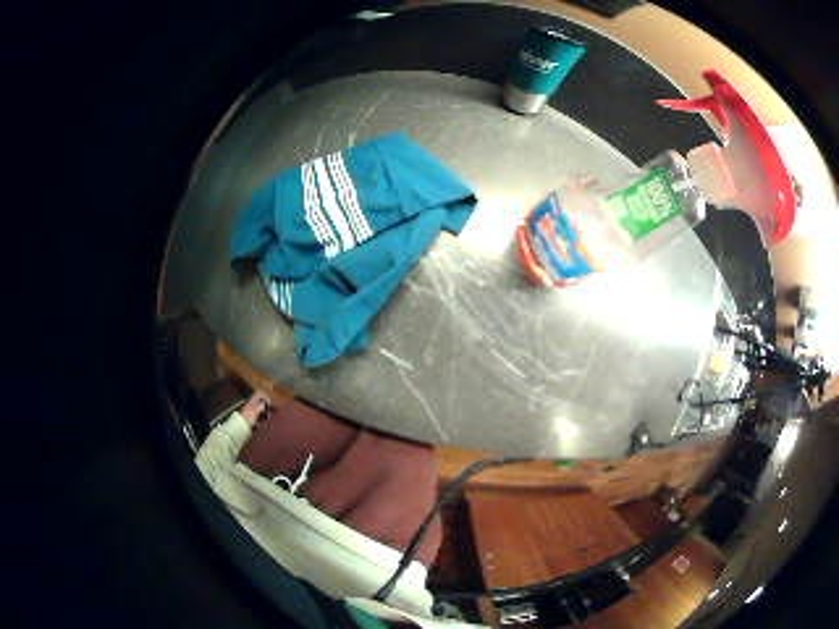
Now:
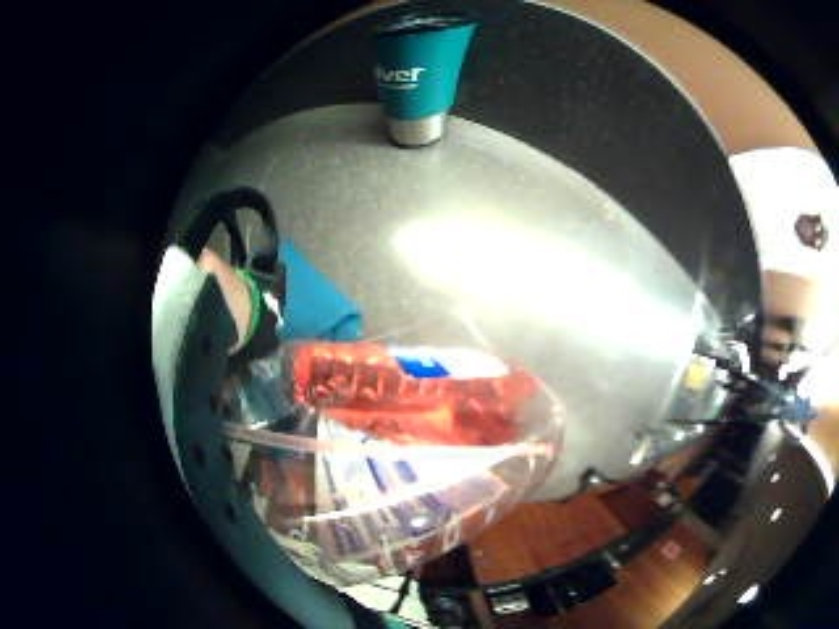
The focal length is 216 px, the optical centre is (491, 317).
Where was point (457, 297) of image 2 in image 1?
hidden
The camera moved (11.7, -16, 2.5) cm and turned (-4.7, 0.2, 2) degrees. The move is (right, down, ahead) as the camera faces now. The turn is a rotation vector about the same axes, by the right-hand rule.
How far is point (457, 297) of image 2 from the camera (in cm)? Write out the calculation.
Match in image 1: hidden, so can't triangulate
Depth ≈ 25.9 cm
